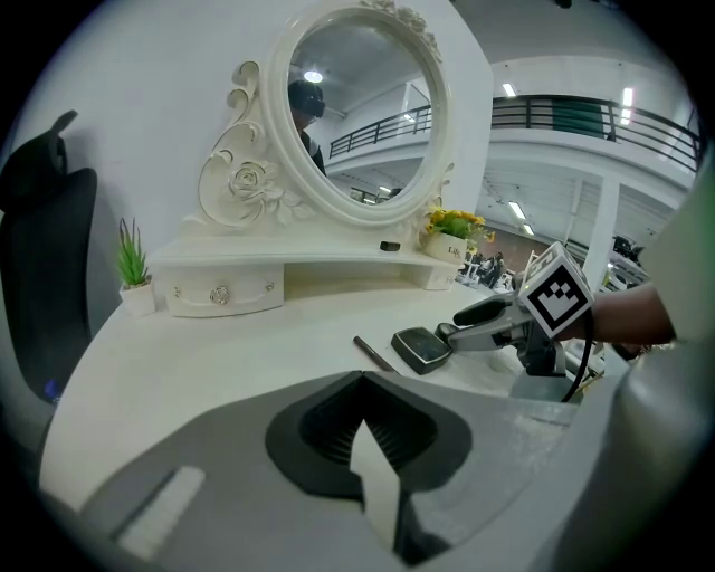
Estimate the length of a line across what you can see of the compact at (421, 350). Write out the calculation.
Physical size: about 6.9 cm
Opposite edges: (399, 331), (440, 366)
Size in the image = sqrt((440 - 399)^2 + (366 - 331)^2) = 54 px
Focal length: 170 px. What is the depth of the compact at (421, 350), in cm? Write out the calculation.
Distance from the camera = focal length * physical size / size in the image = 170 * 6.9 / 54 = 21.7 cm
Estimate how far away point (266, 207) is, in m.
0.268
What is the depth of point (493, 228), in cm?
364.2
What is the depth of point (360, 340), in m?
0.211
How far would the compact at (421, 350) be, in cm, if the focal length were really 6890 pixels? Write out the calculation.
Distance from the camera = focal length * physical size / size in the image = 6890 * 6.9 / 54 = 880.4 cm
